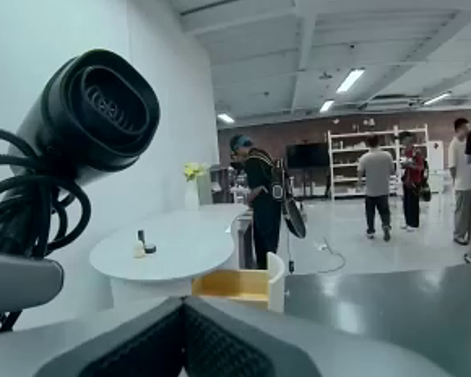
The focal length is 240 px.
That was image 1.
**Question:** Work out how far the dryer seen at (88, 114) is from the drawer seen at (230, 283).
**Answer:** 96cm

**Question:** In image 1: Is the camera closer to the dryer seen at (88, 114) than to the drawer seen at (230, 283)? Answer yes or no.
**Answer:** Yes

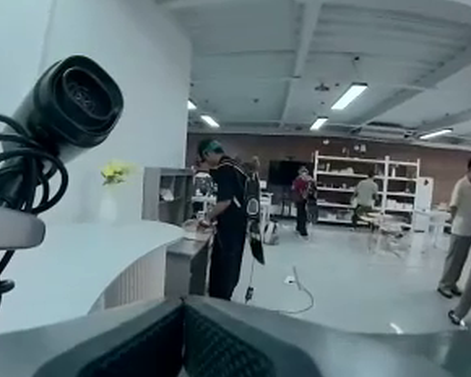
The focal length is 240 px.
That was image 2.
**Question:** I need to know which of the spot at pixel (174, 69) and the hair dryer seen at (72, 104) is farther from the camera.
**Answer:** The spot at pixel (174, 69)

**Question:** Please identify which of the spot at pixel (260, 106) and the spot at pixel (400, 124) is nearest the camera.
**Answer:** The spot at pixel (260, 106)

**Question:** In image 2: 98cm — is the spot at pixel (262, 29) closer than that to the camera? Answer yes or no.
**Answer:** No

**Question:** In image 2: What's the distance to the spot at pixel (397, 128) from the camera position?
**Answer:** 473cm

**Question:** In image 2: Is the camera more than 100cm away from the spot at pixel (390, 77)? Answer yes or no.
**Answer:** Yes

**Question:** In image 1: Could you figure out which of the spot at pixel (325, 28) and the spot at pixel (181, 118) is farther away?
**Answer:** The spot at pixel (325, 28)

